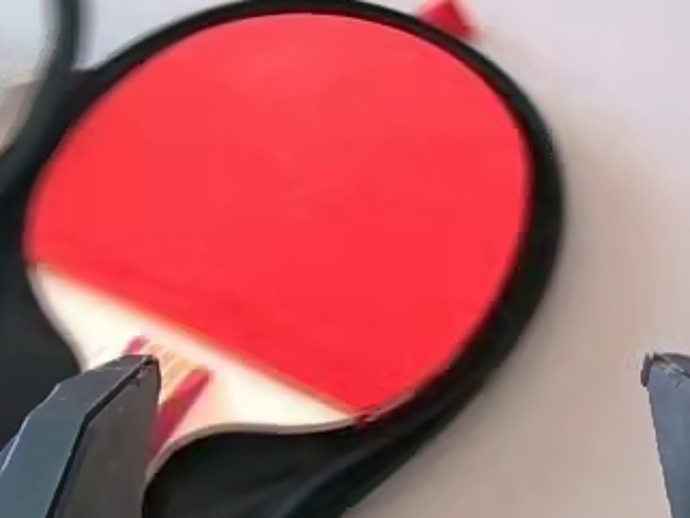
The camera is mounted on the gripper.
Which one is farther, camera-wise: point (663, 142) or point (254, 482)? Return JSON.
Answer:
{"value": "point (663, 142)"}
What's the distance to point (44, 469) from the camera position? Use inches. Return JSON.
Answer:
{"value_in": 3.5}
Along the viewing direction, how far away is point (104, 488)? Use inches. Return JSON.
Answer:
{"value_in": 3.8}
Guess how far point (637, 415) is from the lens. Use inches. Return JSON.
Answer:
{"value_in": 9.6}
What's the depth to point (233, 213)? Use inches. Return JSON.
Answer:
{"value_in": 10.4}
Depth estimate for point (476, 482), please. Use inches. Return JSON.
Answer:
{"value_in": 9.1}
Quick check: how far is point (254, 482) from point (476, 482)? Use inches. Return JSON.
Answer:
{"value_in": 2.4}
